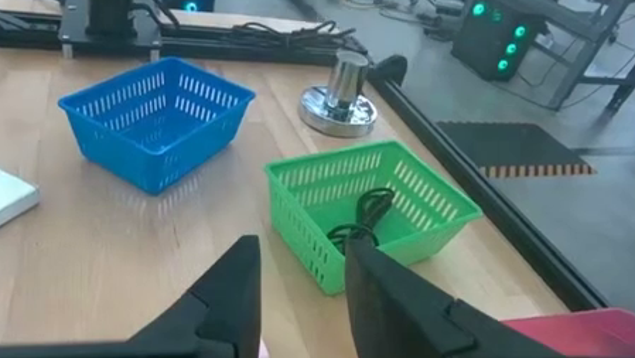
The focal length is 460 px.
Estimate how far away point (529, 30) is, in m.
3.23
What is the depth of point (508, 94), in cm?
323.6
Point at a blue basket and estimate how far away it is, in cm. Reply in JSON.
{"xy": [153, 119], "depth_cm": 49.1}
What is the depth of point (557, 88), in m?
3.27
